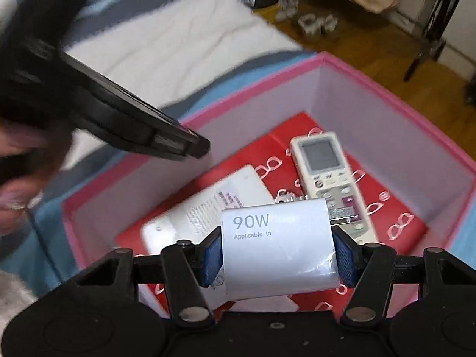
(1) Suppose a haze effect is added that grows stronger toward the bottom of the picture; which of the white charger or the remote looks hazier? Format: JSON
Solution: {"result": "the white charger"}
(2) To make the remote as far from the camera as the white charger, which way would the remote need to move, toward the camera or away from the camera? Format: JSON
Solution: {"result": "toward the camera"}
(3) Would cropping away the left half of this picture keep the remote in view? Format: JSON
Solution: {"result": "yes"}
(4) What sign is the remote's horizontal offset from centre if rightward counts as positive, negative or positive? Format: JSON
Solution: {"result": "positive"}
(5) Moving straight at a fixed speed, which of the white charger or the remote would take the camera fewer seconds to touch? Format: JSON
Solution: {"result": "the white charger"}
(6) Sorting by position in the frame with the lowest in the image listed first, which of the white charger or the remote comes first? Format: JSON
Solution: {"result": "the white charger"}
